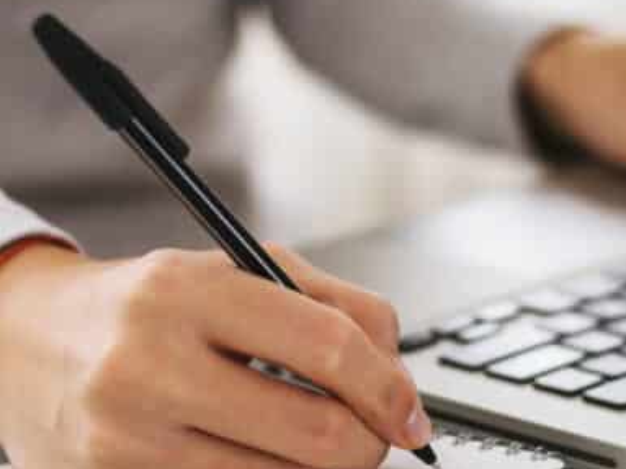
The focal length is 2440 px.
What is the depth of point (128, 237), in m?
1.000
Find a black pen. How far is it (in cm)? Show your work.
Location: (160, 152)
Opposite edges: (40, 18), (438, 466)
Span in pixels = sqrt((438 - 40)**2 + (466 - 18)**2) = 599 px
Actual span ~ 15.6 cm
Depth = focal length * actual span / span in pixels = 2440 * 15.6 / 599 = 63.5 cm
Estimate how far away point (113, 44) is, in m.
1.010
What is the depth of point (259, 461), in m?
0.601
